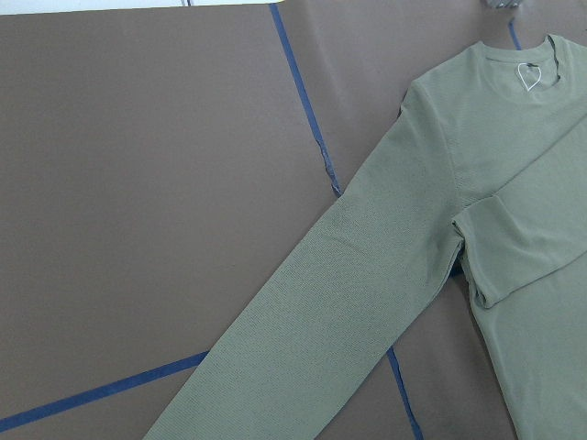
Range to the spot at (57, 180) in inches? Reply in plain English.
About 16.6 in.
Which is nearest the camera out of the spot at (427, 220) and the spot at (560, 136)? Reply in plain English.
The spot at (427, 220), it seems.
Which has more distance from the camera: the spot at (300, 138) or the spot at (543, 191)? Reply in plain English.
The spot at (543, 191) sits farther back.
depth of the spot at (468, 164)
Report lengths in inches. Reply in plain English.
I'd estimate 22.9 in.
